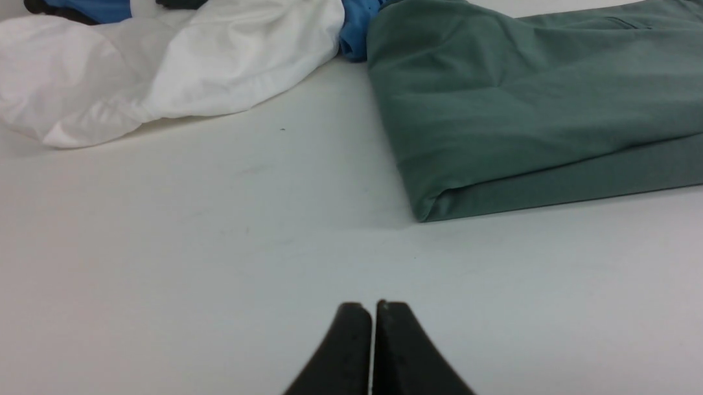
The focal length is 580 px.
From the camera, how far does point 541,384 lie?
0.837 ft

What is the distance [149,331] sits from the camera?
0.289m

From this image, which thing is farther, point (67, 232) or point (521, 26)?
point (521, 26)

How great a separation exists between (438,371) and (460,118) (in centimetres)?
28.4

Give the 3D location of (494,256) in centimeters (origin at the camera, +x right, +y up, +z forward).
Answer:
(7.7, -3.2, 31.5)

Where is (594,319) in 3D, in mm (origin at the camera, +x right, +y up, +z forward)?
(117, -59, 280)

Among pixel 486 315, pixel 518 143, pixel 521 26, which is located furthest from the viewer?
pixel 521 26

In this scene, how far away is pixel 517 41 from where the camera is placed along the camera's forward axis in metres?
0.420

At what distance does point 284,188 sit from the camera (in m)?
0.369

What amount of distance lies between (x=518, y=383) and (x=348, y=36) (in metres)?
0.320

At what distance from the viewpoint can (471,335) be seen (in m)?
0.277

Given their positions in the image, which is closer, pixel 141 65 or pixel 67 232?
pixel 67 232

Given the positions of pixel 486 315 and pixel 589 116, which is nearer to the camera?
pixel 486 315

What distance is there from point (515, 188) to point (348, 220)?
3.83 inches

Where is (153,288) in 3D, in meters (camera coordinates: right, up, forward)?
(-0.104, -0.048, 0.310)

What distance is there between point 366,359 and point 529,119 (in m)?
0.284

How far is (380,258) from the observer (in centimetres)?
31.7

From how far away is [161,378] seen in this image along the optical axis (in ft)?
0.880

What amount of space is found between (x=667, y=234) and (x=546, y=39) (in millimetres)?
176

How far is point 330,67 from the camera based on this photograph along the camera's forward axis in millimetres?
490

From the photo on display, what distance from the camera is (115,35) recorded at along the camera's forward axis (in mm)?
474

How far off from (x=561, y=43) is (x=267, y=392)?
0.317 meters

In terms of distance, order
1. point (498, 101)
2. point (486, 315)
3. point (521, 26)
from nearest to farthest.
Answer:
point (486, 315), point (498, 101), point (521, 26)
